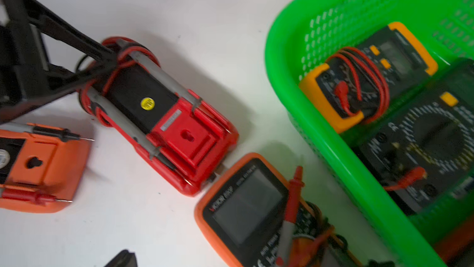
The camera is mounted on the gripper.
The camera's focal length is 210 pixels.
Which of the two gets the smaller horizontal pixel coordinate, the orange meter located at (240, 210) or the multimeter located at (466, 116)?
the orange meter
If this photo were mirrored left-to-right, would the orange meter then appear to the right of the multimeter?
yes
